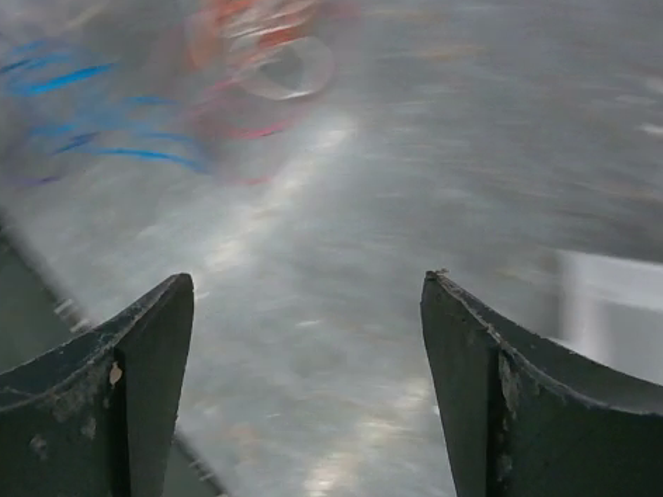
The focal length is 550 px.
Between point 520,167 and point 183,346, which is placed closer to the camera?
point 183,346

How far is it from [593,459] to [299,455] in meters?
0.325

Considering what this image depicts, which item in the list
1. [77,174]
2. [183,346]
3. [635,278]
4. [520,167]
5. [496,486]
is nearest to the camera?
[496,486]

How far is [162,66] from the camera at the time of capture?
368mm

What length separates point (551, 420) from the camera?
0.073 meters

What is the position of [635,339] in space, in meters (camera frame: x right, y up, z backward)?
(0.170, -0.050, -0.313)

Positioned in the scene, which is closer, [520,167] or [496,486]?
[496,486]

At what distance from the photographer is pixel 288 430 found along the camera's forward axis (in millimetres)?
364

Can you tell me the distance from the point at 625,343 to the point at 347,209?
176 mm

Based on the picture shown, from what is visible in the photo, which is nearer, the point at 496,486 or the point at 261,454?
the point at 496,486

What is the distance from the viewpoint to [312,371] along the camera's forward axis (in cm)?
35.8

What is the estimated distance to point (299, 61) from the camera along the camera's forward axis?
34.7cm

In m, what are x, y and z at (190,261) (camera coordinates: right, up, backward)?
(-0.096, -0.009, -0.372)

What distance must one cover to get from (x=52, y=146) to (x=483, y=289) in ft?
1.039

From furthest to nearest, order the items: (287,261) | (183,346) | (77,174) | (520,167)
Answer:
(77,174), (287,261), (520,167), (183,346)

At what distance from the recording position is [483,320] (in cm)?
11.0

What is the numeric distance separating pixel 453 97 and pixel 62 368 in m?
0.289

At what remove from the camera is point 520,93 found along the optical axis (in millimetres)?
320

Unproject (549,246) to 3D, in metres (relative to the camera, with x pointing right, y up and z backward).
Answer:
(0.126, 0.001, -0.322)

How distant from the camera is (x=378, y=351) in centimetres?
34.8

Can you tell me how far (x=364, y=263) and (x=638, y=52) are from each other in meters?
0.197

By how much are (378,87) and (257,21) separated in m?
0.092

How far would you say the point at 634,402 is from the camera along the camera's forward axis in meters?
0.068
